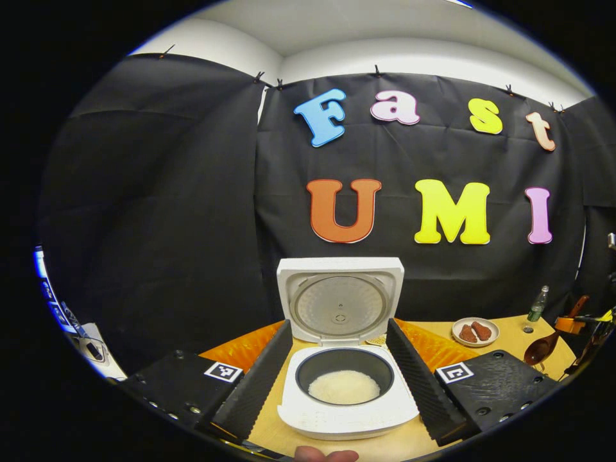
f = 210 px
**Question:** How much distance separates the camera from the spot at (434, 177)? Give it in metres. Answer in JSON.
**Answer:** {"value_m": 0.70}

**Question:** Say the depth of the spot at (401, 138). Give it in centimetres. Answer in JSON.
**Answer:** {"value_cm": 73}

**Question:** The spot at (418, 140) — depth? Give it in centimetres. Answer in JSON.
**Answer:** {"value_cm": 71}

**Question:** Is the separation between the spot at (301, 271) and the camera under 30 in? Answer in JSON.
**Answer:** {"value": true}

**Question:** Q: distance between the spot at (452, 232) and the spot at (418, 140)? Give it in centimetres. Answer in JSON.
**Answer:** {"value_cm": 47}

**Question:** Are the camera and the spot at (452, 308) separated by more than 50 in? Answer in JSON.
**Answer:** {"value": false}

